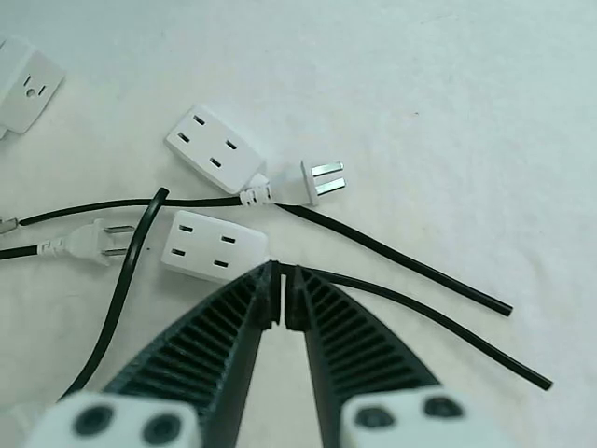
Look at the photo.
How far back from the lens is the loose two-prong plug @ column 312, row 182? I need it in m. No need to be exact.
0.21 m

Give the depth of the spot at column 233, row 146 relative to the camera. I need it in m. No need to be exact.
0.22 m

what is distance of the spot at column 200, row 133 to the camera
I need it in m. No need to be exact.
0.22 m

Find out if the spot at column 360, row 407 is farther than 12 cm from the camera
No

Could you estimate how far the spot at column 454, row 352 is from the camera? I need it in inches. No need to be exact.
8 in

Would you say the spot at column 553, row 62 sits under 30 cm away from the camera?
Yes

